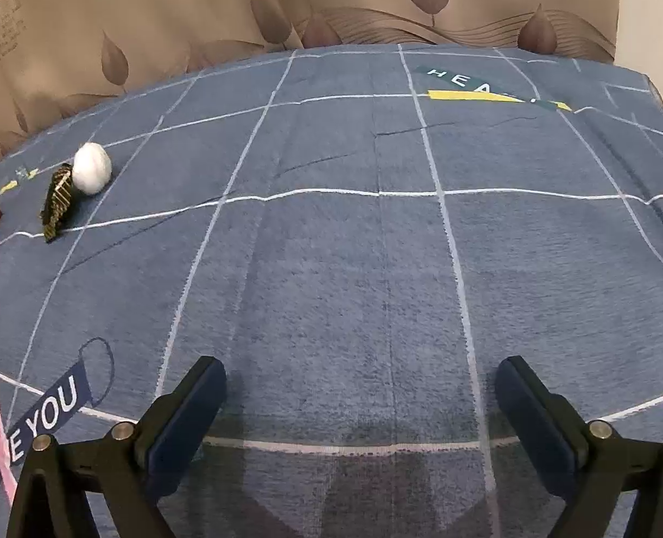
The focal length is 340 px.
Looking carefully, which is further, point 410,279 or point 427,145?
point 427,145

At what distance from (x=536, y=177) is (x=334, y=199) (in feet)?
0.391

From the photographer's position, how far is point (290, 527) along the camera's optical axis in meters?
0.081

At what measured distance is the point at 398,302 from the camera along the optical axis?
0.421ft

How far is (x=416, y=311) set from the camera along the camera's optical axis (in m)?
0.125

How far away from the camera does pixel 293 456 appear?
96 mm

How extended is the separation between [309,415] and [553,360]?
9.1 centimetres

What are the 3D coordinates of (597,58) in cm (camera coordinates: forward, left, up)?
(27.7, -35.6, 29.2)

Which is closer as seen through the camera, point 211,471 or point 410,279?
point 211,471

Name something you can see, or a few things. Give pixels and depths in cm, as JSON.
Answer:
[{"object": "white ball", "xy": [92, 168], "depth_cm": 20.8}]

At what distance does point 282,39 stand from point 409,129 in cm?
25.4

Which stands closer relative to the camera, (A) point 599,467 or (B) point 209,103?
(A) point 599,467

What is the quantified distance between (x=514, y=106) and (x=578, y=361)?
8.40 inches

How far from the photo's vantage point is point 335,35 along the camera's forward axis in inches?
13.14

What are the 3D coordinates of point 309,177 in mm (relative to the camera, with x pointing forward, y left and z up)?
(184, 13, 52)

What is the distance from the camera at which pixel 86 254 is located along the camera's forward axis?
0.178m

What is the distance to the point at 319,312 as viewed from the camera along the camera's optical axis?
5.13 inches

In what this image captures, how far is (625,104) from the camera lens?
226 mm
